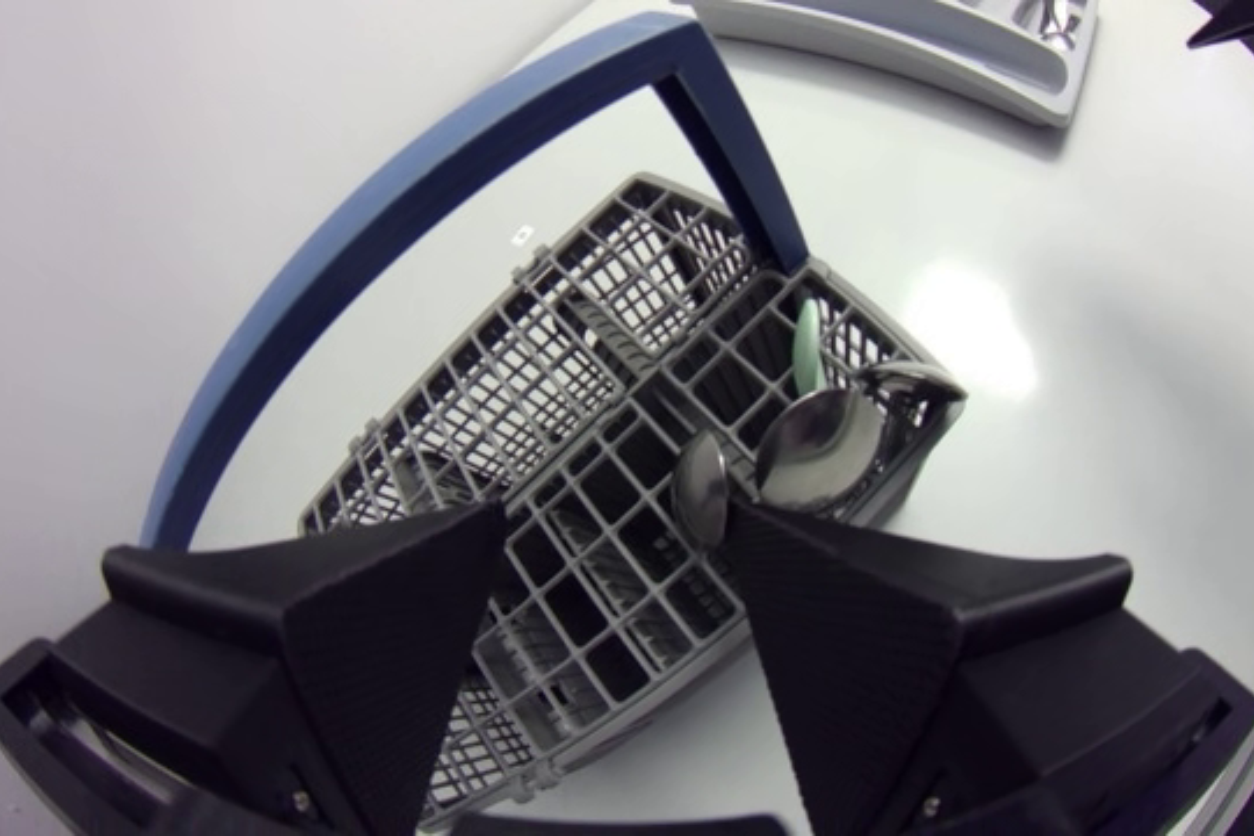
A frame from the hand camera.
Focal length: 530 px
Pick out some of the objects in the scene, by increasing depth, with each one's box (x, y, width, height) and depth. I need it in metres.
1. metal spoon: [757, 388, 128, 123]; 0.104 m
2. metal spoon: [852, 360, 114, 46]; 0.106 m

